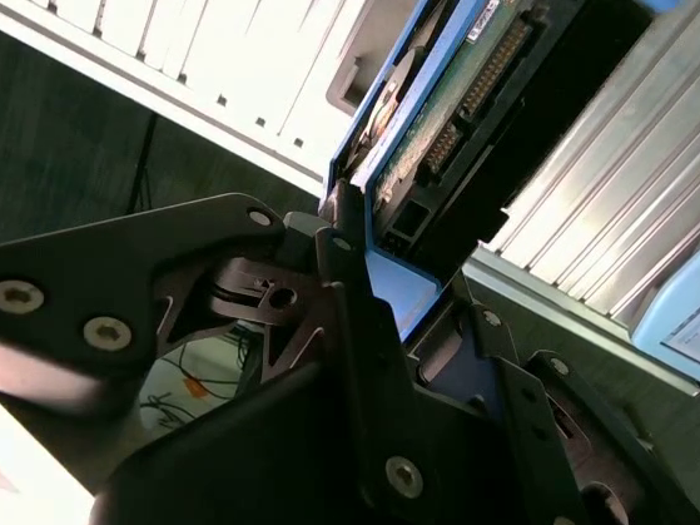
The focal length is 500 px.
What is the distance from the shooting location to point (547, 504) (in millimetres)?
77

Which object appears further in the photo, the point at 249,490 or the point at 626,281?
the point at 626,281

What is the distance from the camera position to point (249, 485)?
0.206ft

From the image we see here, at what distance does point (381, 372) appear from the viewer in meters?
0.08

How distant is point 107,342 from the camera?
0.07 m

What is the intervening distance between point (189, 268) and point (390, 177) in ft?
0.25

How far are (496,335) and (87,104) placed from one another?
1434 millimetres

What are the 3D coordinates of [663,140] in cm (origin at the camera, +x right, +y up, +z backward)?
(29.4, 11.4, -46.2)

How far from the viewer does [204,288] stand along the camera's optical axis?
10.6cm

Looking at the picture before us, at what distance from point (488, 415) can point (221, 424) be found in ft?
0.18

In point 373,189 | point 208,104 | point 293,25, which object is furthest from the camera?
point 208,104

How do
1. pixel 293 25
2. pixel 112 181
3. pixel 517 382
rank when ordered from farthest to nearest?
pixel 112 181
pixel 293 25
pixel 517 382

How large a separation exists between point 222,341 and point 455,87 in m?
1.42

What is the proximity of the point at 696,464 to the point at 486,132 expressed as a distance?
231.2 cm

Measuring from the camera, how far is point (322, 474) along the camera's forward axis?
6.9 centimetres

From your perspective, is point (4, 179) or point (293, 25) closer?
point (293, 25)

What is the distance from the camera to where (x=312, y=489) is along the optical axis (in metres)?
0.07

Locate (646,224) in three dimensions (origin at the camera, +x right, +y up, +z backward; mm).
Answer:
(305, 38, -505)

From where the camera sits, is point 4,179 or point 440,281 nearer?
point 440,281

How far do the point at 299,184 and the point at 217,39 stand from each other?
0.488ft

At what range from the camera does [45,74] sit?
4.129 feet

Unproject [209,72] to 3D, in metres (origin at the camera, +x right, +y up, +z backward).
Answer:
(-0.128, 0.173, -0.454)

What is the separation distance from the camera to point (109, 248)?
0.09 m
